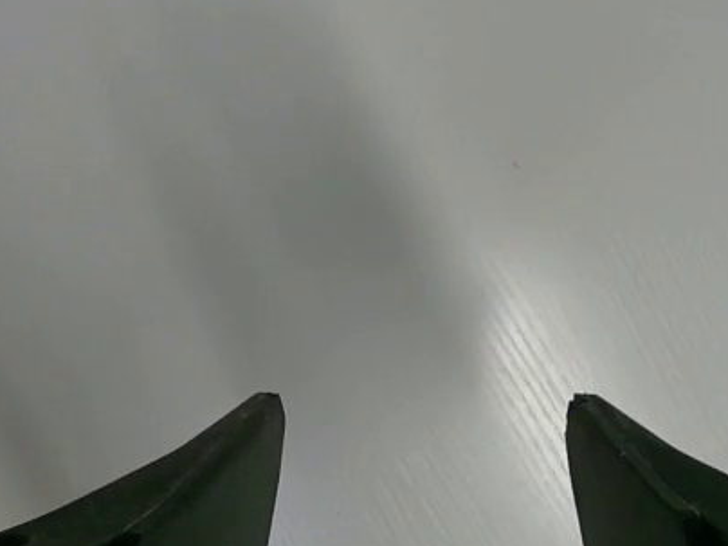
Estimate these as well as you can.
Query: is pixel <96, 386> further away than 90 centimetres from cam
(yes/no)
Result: No.
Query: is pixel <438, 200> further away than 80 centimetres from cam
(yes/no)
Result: No.
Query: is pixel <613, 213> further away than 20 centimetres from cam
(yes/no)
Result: Yes.
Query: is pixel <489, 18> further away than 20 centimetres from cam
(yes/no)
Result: Yes.
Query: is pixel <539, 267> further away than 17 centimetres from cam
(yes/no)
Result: Yes.
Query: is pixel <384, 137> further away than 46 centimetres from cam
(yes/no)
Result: No.
